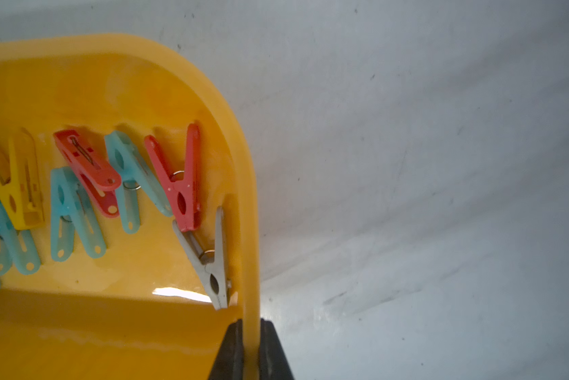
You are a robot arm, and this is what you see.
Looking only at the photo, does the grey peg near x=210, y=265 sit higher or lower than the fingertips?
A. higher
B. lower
A.
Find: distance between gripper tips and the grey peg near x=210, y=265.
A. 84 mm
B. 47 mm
B.
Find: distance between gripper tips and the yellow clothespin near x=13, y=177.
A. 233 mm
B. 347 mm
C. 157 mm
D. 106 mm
C.
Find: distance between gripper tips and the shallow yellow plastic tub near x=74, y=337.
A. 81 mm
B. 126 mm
B.
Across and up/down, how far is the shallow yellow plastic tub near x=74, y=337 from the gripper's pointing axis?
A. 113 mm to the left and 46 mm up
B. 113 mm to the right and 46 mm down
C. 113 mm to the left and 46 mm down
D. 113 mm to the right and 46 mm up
C.
